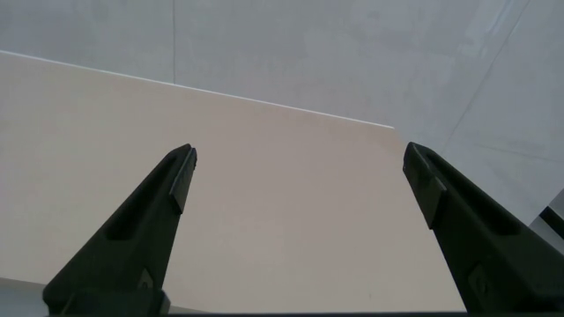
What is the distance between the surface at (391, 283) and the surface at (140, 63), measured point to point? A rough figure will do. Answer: 72 cm
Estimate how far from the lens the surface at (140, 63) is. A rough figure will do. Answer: 72 cm
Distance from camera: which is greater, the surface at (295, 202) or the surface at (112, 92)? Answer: the surface at (112, 92)
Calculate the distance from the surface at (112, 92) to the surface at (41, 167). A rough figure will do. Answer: 23 cm
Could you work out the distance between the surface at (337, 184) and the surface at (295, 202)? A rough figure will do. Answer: 9 cm
